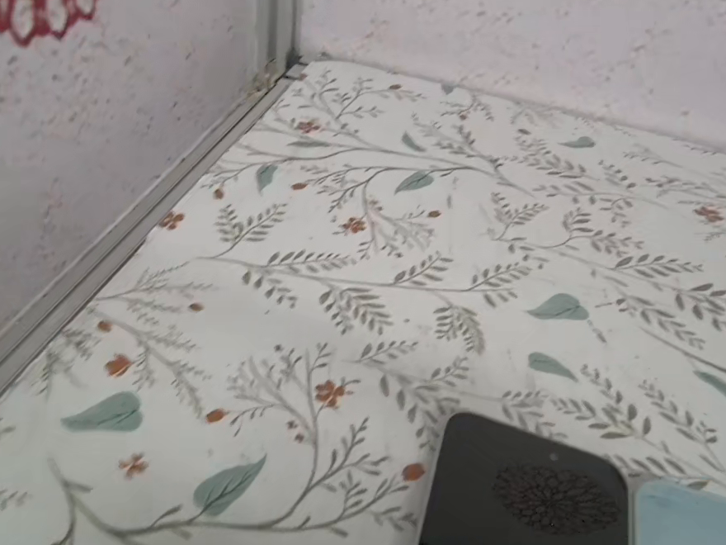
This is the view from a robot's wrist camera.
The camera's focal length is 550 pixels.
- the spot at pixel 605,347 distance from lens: 11.0 in
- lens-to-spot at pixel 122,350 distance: 9.6 in
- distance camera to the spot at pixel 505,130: 16.4 in
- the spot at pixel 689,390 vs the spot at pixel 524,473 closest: The spot at pixel 524,473
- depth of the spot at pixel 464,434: 8.8 in
